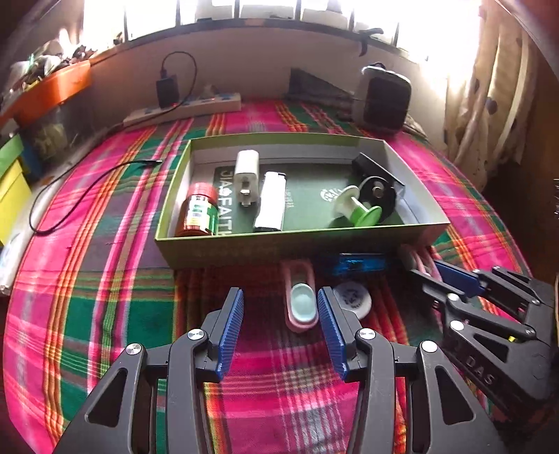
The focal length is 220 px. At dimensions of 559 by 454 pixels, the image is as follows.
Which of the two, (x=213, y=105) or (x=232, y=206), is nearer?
(x=232, y=206)

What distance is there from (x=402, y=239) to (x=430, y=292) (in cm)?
5.4

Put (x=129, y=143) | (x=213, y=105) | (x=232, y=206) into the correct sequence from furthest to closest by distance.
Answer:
(x=213, y=105) → (x=129, y=143) → (x=232, y=206)

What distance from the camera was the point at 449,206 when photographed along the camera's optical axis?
0.226m

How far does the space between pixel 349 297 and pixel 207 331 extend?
8.5cm

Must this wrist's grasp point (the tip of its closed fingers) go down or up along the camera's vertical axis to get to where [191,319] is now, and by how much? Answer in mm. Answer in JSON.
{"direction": "down", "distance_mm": 19}

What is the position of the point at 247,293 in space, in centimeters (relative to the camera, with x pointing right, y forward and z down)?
(-2.1, 14.0, 3.8)

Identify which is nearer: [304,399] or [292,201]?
[304,399]

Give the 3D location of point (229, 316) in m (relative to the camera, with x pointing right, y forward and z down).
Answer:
(-0.022, 0.091, 0.036)

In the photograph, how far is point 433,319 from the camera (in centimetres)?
13.1

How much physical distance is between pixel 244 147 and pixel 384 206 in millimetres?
160

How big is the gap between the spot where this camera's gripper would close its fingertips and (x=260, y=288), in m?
0.018

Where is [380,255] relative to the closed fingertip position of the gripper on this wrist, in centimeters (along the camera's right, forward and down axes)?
(6.9, 0.4, -2.3)

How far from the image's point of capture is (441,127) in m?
0.423

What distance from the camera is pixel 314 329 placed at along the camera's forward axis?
12.8 centimetres

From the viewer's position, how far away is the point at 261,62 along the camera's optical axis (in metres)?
0.376

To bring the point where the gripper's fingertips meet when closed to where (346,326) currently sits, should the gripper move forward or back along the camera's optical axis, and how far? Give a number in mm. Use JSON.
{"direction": "back", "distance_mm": 49}

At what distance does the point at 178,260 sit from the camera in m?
0.135

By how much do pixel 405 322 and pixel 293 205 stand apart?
5.43 inches

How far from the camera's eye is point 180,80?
36.7cm

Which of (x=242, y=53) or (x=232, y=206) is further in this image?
(x=242, y=53)

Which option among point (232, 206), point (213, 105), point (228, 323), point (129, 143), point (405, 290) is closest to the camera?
point (228, 323)

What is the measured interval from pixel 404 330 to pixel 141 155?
36.9cm

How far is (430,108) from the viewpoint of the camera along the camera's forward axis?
0.475 m

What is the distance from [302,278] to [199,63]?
51.4 cm

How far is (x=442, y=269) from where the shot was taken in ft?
0.442

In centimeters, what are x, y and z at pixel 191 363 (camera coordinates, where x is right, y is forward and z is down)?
(-3.0, 6.0, 4.3)
